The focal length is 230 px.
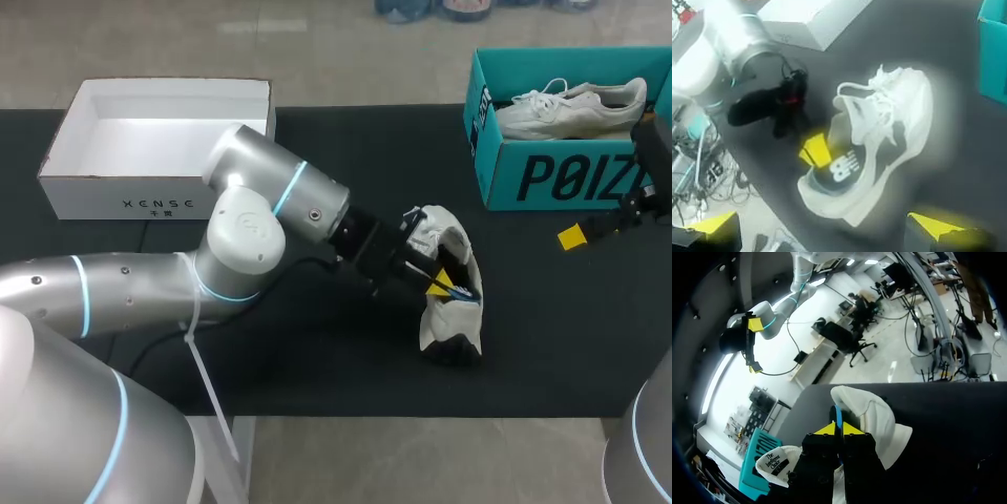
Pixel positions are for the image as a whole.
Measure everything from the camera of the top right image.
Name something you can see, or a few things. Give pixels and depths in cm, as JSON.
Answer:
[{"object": "shoe", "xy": [871, 136], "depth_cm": 30.2}]

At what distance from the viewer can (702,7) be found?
11.285 feet

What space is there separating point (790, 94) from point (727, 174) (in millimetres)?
1671

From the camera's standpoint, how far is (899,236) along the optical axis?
0.999ft

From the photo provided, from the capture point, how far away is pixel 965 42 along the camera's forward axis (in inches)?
16.66

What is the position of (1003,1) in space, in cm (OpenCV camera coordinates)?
(34.9, -26.3, 34.3)

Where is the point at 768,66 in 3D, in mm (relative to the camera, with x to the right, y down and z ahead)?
(-101, -87, 315)

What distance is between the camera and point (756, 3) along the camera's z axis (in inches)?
46.76

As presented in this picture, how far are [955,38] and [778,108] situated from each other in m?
0.401

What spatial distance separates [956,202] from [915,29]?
1.318ft

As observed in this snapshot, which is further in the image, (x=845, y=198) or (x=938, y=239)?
(x=845, y=198)

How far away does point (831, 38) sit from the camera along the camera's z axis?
1.974ft

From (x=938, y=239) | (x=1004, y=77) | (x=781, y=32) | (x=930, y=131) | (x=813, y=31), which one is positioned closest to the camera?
(x=938, y=239)

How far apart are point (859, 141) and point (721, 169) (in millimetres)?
1780

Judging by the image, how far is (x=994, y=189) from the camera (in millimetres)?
276

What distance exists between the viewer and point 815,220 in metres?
0.374

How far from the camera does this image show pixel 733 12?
1.100 feet

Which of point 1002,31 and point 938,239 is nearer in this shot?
point 938,239
